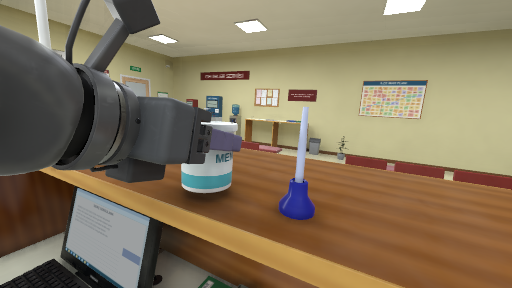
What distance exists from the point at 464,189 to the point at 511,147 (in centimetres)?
667.4

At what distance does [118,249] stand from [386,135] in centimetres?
627.7

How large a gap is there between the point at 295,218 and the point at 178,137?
0.492 ft

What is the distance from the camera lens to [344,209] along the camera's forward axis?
246 mm

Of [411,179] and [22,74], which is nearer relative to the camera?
[22,74]

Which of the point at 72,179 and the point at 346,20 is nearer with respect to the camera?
the point at 72,179

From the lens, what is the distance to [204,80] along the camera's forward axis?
7855mm

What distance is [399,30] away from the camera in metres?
4.580

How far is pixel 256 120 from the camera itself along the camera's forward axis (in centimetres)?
645.6

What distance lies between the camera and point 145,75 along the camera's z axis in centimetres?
744.5

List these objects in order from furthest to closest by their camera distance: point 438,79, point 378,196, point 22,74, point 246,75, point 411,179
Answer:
point 246,75 > point 438,79 > point 411,179 > point 378,196 > point 22,74

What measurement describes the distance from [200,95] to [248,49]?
2679 millimetres

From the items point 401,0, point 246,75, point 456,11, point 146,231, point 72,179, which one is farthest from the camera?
point 246,75

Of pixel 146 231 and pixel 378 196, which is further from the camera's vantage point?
pixel 146 231

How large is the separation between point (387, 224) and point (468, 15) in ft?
19.014

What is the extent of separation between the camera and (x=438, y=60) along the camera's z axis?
476.0 centimetres

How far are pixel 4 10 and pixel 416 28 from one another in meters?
9.071

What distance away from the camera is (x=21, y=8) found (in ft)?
14.783

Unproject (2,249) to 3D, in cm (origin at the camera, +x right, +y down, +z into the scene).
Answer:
(-81.9, 34.1, 64.7)

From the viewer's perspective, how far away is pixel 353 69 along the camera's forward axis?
18.244 feet

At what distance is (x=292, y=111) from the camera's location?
6474 millimetres

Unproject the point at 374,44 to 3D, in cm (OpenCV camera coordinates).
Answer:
(312.0, -261.9, 527.3)

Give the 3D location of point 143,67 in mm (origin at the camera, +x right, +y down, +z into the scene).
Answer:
(-4122, -2803, 7339)
